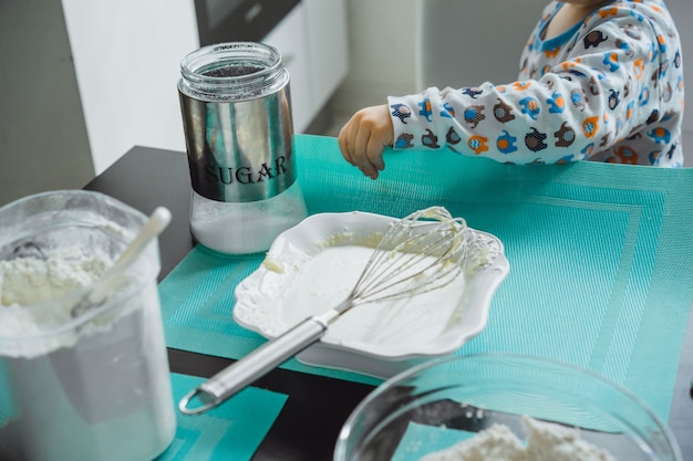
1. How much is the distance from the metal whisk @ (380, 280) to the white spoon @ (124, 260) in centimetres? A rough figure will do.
Best guess: 26 centimetres.
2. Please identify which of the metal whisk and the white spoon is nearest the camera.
The white spoon is nearer the lens.
